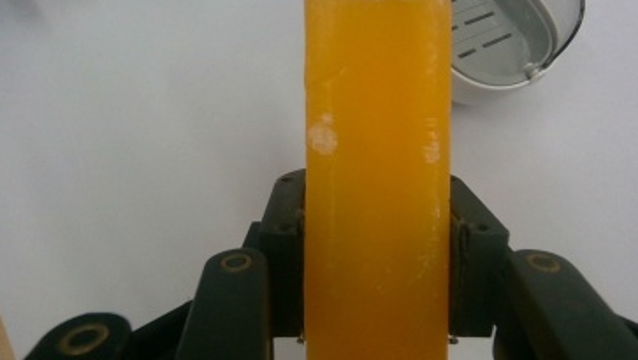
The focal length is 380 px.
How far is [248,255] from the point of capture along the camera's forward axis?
0.074 meters

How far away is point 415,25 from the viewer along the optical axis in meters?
0.077

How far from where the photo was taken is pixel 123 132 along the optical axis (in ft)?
0.760

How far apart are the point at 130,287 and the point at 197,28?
0.527 feet

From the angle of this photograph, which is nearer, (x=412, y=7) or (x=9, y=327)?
(x=412, y=7)

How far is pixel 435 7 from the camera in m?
0.077

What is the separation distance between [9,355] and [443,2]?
263 millimetres

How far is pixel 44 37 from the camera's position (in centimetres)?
24.5

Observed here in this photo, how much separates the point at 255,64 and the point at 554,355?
0.223 meters

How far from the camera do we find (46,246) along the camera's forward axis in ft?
0.715

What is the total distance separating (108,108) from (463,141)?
21.5 centimetres

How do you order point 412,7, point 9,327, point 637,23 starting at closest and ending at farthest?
point 412,7 → point 9,327 → point 637,23

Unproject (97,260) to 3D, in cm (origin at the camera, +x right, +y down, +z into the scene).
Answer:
(-12.3, 4.5, 21.6)

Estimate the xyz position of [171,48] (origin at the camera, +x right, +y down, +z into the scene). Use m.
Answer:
(-0.092, -0.083, 0.242)

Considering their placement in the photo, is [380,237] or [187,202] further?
[187,202]

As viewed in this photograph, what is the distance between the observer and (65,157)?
22.9 cm

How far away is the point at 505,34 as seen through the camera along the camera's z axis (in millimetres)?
207
